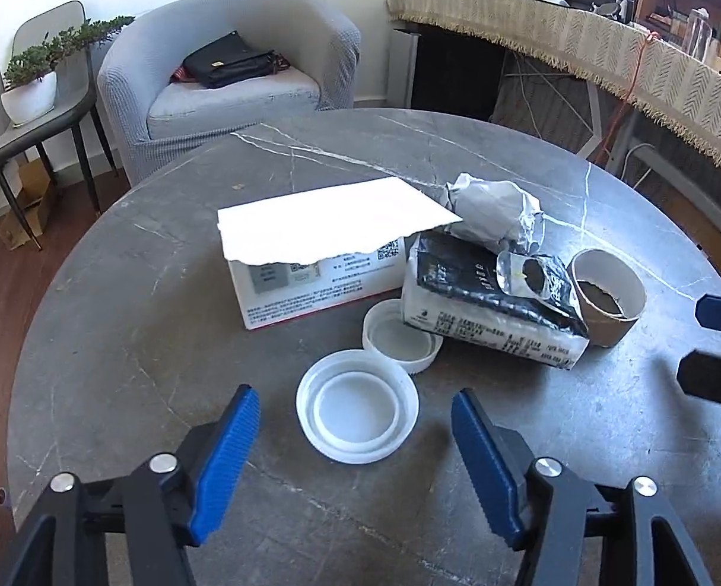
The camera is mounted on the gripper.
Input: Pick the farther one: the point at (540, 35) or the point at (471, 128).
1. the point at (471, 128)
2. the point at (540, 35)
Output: 2
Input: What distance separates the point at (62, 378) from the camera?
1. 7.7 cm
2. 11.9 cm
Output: 2
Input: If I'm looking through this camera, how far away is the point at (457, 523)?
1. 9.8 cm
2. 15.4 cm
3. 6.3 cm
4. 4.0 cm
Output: 1
